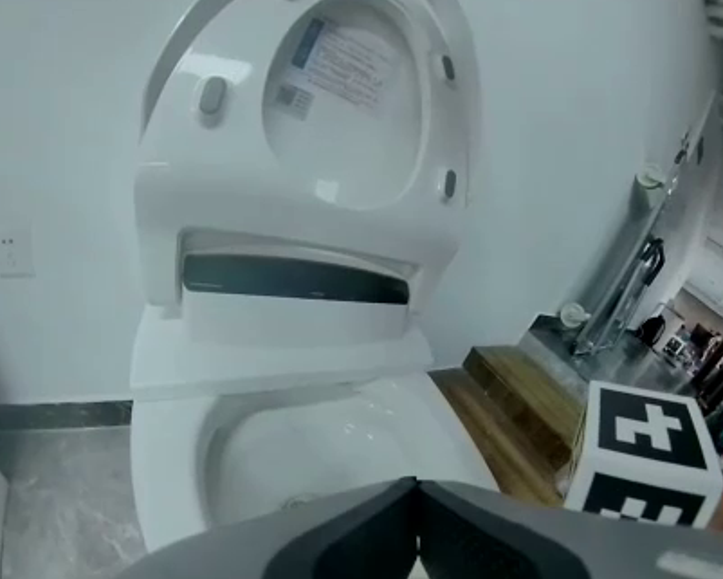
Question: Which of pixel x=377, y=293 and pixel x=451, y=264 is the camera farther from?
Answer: pixel x=451, y=264

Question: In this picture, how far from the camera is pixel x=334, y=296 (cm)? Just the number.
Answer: 35.0

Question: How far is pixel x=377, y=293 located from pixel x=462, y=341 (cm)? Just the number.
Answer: 72.8

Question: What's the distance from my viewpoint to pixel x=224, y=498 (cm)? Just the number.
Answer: 26.4

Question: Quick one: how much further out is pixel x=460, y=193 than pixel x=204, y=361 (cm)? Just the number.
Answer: 11.2

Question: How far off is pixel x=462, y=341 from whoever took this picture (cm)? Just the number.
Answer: 98.8

